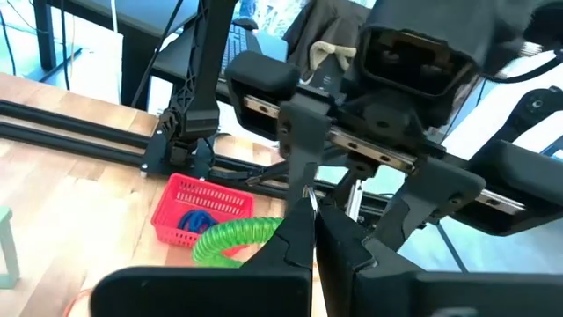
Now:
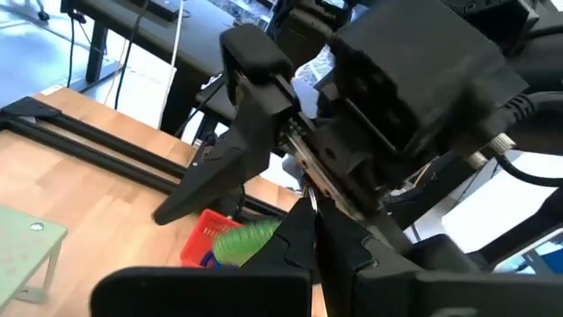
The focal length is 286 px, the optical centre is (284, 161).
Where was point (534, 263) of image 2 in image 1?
hidden
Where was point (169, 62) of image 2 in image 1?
[111, 28]
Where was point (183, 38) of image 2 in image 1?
[122, 0]
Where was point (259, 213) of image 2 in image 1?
[232, 171]
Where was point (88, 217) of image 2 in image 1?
[50, 199]
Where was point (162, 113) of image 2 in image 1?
[120, 87]
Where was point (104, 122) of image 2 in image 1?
[51, 103]
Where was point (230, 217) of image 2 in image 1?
[202, 178]
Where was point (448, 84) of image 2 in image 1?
moved
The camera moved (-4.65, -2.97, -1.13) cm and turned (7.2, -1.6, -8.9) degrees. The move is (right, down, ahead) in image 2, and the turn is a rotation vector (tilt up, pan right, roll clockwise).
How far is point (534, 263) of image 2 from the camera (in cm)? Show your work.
Match in image 1: hidden, so can't triangulate
Depth by eye: about 296.0 cm
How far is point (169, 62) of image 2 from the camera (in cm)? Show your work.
Match in image 1: (111, 28)
Lens distortion: small
Without the rotation = (111, 28) rotated by (-7.2, 1.6, 8.9) degrees = (149, 49)
Shift in x = 149 - 169 = -20 px
Pixels from centre = 149 - 284 = -135 px
Depth = (focal length * move right - pixels from centre * move ahead) / shift = (286 * (-4.65) - (-135) * (-1.13)) / (-20) = (-1329.9 - 152.55) / (-20) = -1482.45 / (-20) = 74.1 cm
